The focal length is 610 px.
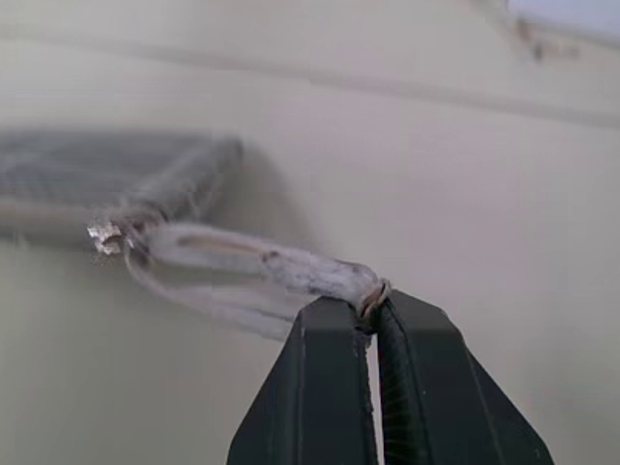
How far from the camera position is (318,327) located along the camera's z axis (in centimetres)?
7.8

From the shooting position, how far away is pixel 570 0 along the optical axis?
29.7 cm

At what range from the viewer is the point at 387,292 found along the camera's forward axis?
9.2 cm

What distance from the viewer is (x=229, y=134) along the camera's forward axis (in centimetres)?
27.6

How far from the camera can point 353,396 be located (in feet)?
0.21

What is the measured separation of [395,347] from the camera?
0.08 meters

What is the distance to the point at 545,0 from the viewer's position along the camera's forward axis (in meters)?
0.30
